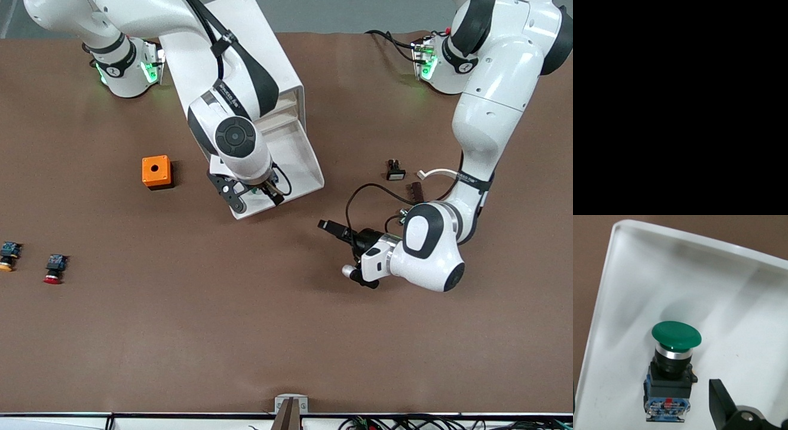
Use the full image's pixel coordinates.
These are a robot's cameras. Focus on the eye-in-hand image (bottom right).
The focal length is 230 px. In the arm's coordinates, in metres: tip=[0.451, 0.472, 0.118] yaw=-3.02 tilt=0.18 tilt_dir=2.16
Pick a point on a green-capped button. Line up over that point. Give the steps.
Green-capped button: pixel (673, 370)
Going straight down, the gripper lands at: (640, 355)
Gap right in the image ~ 0.025 m
Gap up in the image ~ 0.003 m
Image right, in the arm's axes = (cos(yaw), sin(yaw)) = (cos(-3.02), sin(-3.02)) = (-0.993, -0.121)
Image up, in the arm's axes = (-sin(yaw), cos(yaw)) = (0.121, -0.993)
Move = gap right * image right + gap up * image up = 0.025 * (-0.993, -0.121) + 0.003 * (0.121, -0.993) = (-0.024, -0.006) m
New position = tip + move = (0.451, 0.472) + (-0.024, -0.006) = (0.427, 0.466) m
Length of the move = sqrt((-0.024)**2 + (-0.006)**2) = 0.025 m
Lined up before the move (within 0.02 m)? 0.025 >= 0.02, so no
